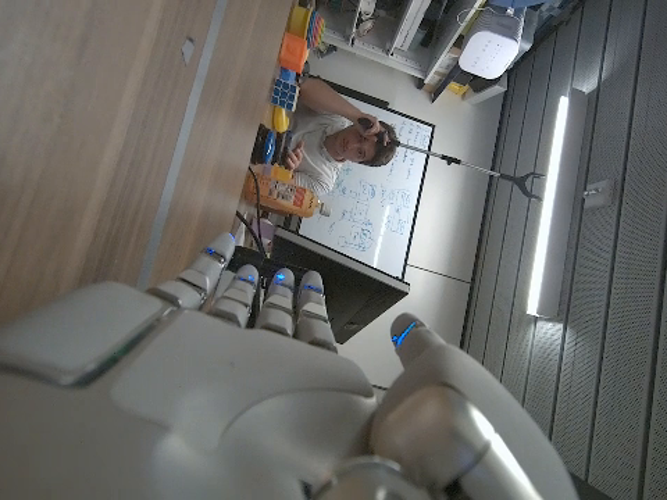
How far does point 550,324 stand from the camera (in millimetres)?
1643

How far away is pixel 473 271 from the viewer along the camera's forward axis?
239.6 centimetres

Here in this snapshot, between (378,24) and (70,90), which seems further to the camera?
(378,24)

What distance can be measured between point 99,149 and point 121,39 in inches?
2.09

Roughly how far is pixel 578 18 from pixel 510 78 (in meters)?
0.56

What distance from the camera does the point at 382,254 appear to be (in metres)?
2.04

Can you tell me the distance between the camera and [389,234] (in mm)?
2065

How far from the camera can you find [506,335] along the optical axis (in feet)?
6.31

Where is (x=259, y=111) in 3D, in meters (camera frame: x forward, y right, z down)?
(0.524, -0.125, -0.215)

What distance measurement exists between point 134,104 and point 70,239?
0.267 feet

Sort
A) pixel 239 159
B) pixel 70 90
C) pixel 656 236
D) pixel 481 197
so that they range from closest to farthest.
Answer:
1. pixel 70 90
2. pixel 239 159
3. pixel 656 236
4. pixel 481 197

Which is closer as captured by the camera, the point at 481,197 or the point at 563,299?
the point at 563,299

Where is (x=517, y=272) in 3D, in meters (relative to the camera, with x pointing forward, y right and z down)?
(1.971, 1.182, 0.139)

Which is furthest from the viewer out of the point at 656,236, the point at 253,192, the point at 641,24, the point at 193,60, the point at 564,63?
the point at 564,63

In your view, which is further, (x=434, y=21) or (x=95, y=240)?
(x=434, y=21)

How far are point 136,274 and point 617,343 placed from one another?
178.3 centimetres

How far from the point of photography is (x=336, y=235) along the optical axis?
2.00 meters

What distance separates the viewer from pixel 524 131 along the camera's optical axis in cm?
221.8

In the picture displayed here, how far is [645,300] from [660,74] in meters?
0.98

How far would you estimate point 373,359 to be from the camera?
7.280 ft

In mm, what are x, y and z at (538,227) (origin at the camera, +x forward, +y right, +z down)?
(1897, 1263, -128)

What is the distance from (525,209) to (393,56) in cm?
134.8

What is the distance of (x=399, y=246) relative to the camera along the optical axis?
2069 millimetres
